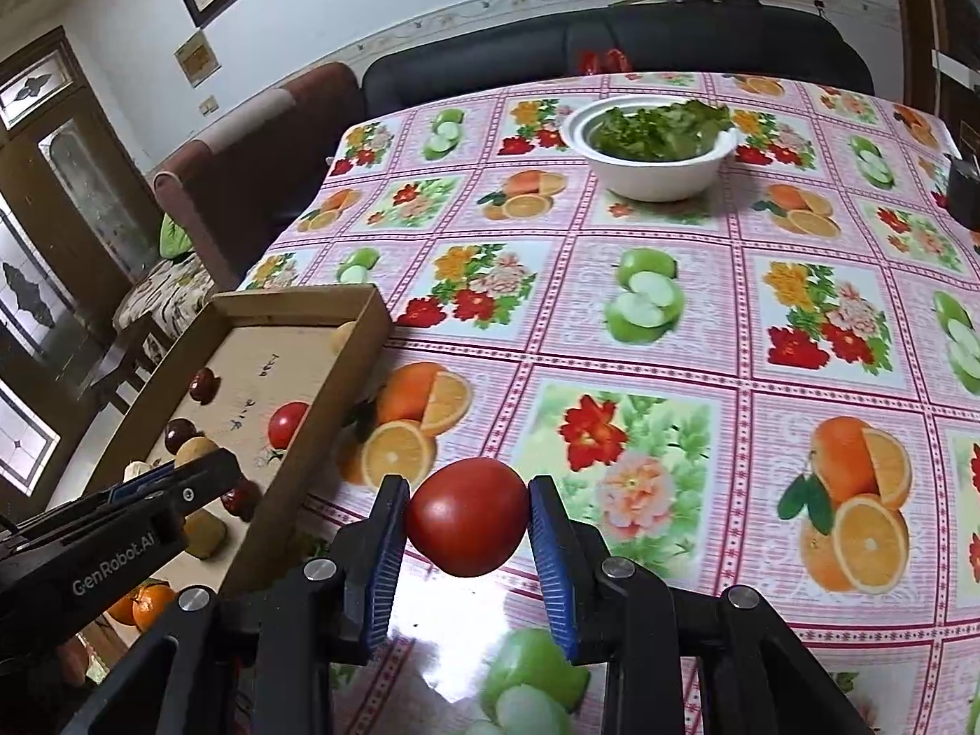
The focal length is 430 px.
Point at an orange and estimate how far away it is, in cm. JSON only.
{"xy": [397, 446], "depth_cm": 23.5}
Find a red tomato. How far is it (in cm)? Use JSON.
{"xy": [467, 515], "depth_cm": 10.5}
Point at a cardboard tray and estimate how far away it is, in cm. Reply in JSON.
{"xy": [269, 351], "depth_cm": 32.7}
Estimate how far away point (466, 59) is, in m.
1.194
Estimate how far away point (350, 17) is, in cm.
132.0
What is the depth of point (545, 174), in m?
0.378
